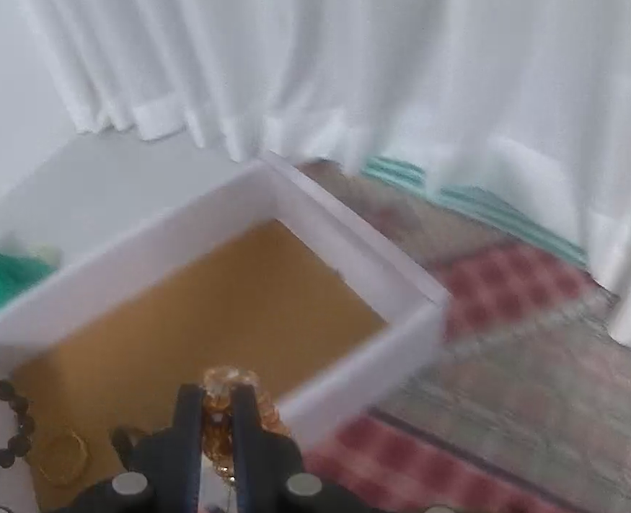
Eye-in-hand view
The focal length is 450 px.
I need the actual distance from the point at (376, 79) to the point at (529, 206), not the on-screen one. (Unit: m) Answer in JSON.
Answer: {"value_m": 0.262}
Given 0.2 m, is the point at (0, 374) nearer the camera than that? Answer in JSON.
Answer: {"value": false}
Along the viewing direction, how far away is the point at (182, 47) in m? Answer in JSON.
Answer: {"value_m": 0.662}
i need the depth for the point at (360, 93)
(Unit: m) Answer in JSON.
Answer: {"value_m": 0.556}
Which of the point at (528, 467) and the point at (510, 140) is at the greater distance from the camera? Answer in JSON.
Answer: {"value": "point at (510, 140)"}
